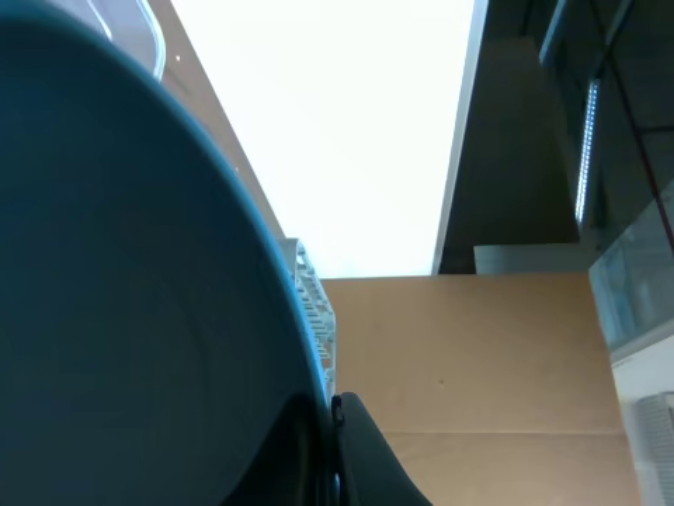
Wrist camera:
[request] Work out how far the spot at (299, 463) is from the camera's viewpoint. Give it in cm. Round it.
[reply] The spot at (299, 463) sits about 6 centimeters away.
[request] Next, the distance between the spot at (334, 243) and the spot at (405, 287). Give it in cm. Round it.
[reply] Roughly 27 centimeters.
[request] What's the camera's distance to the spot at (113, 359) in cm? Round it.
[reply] Its depth is about 12 centimeters.
